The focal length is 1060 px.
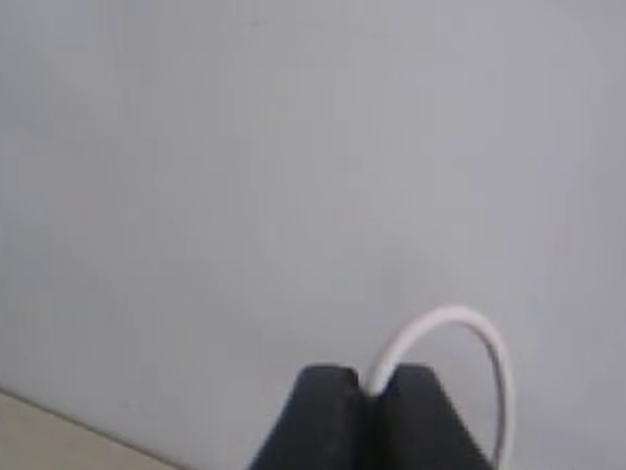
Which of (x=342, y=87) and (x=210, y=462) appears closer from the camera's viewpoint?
(x=342, y=87)

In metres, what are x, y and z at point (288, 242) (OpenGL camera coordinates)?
(-0.015, -0.004, -0.633)

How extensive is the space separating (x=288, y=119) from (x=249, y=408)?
23.4 centimetres

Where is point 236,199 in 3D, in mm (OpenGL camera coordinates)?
(-46, 22, -641)

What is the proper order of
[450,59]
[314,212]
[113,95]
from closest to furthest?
[450,59], [314,212], [113,95]

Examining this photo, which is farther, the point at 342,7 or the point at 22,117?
the point at 22,117

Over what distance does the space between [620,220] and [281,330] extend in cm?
25.1

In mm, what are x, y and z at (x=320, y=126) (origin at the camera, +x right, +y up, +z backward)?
(4, 59, -574)

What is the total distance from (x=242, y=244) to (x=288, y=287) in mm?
39

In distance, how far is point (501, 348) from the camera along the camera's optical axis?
22.65 inches

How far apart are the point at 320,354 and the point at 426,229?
0.136m

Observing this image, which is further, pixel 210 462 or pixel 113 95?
pixel 210 462

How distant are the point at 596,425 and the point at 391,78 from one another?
212mm

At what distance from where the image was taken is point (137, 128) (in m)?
0.660

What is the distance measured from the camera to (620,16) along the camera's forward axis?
1.468 ft

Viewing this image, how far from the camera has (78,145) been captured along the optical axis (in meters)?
0.701

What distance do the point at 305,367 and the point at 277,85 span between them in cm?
19.4

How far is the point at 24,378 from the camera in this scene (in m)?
0.881

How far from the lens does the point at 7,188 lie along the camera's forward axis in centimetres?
77.1

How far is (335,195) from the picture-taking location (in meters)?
0.592

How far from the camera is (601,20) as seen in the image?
0.453 m

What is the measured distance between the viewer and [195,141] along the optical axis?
0.638 m

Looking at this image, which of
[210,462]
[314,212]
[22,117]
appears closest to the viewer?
[314,212]
